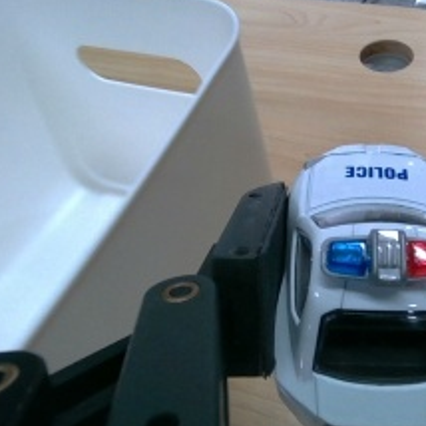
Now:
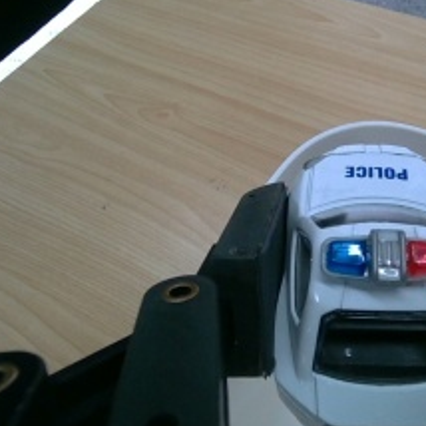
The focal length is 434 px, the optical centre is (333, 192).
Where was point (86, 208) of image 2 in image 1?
out of view
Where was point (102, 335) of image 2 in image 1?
out of view
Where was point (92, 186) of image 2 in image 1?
out of view
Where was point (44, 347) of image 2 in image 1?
out of view
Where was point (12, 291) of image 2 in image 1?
out of view
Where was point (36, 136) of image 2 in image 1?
out of view
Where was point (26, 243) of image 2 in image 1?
out of view
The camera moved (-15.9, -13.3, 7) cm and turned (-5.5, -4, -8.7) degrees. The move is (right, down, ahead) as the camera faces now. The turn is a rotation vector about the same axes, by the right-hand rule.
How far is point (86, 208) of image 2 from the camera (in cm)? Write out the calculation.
Same point in image 1: out of view, so can't triangulate
Estimated depth: about 31.2 cm
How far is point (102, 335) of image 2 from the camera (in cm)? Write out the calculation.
Same point in image 1: out of view, so can't triangulate
Estimated depth: about 26.4 cm
